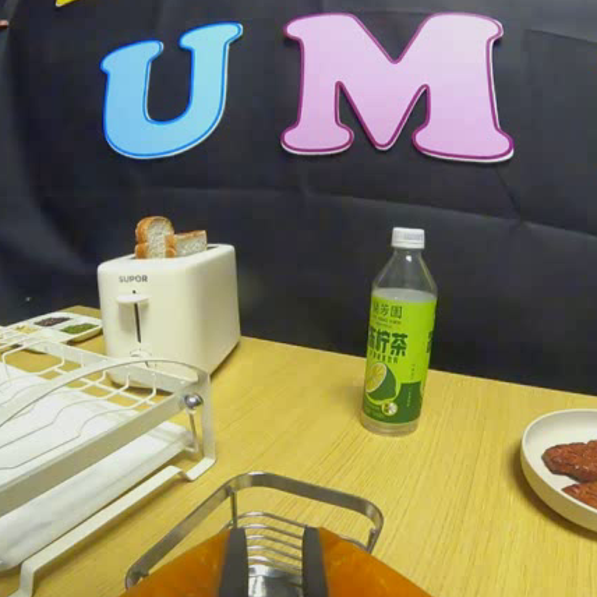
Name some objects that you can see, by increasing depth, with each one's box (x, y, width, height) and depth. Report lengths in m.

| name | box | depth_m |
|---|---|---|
| green drink bottle | [361, 227, 76, 208] | 0.378 |
| white toaster | [98, 244, 142, 130] | 0.477 |
| pink letter M | [282, 13, 231, 150] | 0.513 |
| bread slice | [135, 216, 41, 41] | 0.543 |
| blue letter | [100, 22, 143, 137] | 0.736 |

